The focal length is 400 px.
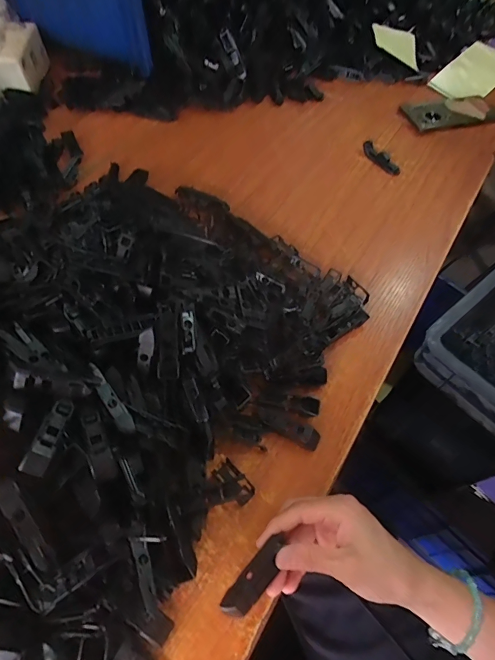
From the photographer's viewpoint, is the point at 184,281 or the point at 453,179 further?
the point at 453,179

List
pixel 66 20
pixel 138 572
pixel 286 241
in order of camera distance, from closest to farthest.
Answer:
pixel 138 572, pixel 286 241, pixel 66 20

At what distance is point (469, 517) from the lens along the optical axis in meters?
0.560

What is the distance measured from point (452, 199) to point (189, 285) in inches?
16.44

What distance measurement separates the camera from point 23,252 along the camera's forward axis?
380mm

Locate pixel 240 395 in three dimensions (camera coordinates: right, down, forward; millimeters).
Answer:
(-6, 61, 373)

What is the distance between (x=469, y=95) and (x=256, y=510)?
0.795 metres

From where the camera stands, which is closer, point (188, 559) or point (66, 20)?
point (188, 559)

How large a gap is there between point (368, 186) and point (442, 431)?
0.351 meters

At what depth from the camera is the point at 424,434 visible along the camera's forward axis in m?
0.538

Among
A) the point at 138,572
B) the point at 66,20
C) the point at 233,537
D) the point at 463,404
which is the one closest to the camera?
the point at 138,572

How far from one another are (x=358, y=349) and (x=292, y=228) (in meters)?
0.195

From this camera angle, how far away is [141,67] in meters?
0.679

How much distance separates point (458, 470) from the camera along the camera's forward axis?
1.734 feet

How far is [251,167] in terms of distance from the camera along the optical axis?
61.4cm

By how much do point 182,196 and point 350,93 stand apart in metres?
0.398

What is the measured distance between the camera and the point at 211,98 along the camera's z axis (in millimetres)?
671

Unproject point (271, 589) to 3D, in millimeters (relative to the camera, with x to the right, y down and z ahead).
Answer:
(18, 201, 312)

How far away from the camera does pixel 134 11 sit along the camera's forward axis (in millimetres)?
616

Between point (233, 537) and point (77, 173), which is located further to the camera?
point (77, 173)

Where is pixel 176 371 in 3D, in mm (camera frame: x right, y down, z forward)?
(-62, 37, 355)

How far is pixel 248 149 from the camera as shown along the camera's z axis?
2.087ft

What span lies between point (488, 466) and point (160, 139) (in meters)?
0.654
